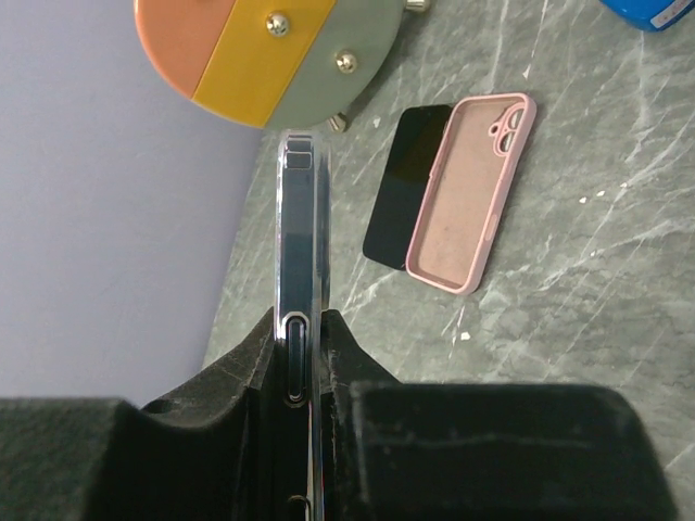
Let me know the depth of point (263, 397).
Roughly 8.4 cm.

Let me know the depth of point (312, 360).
Roughly 10.8 cm.

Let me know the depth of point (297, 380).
Roughly 10.7 cm.

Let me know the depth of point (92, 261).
Roughly 68.6 cm.

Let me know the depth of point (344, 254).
Roughly 50.1 cm.

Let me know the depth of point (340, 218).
Roughly 52.1 cm.

